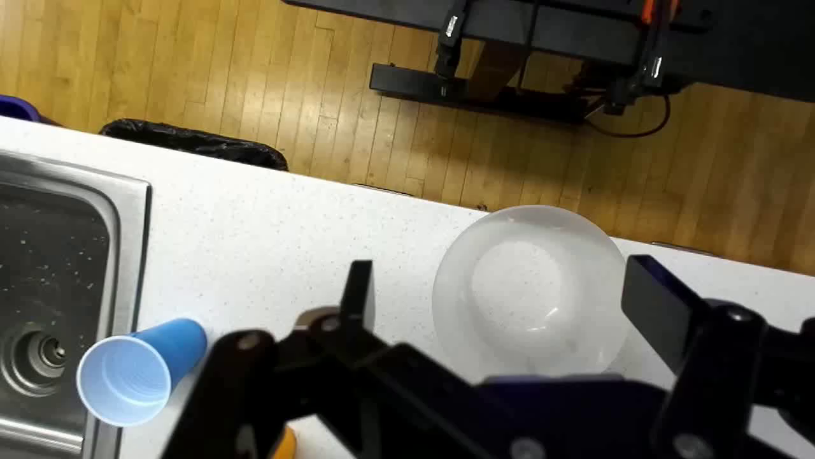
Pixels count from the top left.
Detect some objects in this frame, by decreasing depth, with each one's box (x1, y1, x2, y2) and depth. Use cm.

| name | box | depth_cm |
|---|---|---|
| purple plastic object | [0, 94, 44, 122] | 115.0 |
| black trash bag | [99, 119, 288, 171] | 103.6 |
| stainless steel sink | [0, 151, 150, 459] | 57.4 |
| translucent plastic bowl | [432, 206, 630, 382] | 55.1 |
| blue plastic cup | [76, 319, 207, 427] | 49.9 |

